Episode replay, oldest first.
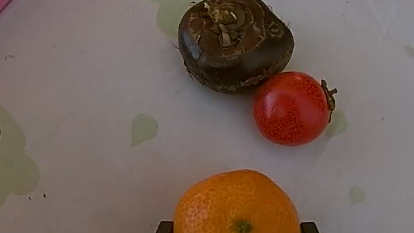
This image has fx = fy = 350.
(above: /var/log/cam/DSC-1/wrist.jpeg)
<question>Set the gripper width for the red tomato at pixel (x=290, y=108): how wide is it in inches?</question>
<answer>1.2</answer>
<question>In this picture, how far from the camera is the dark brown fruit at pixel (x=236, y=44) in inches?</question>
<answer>5.0</answer>
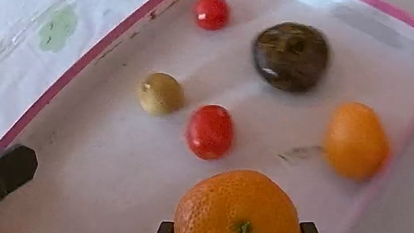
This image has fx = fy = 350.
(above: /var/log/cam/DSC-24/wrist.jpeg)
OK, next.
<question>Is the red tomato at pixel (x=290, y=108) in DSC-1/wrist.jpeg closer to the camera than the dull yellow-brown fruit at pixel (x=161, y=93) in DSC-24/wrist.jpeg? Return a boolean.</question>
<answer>true</answer>
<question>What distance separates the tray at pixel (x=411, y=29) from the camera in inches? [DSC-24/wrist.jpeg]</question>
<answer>8.0</answer>
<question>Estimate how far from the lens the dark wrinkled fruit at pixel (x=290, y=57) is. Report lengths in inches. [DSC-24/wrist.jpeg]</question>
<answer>7.8</answer>
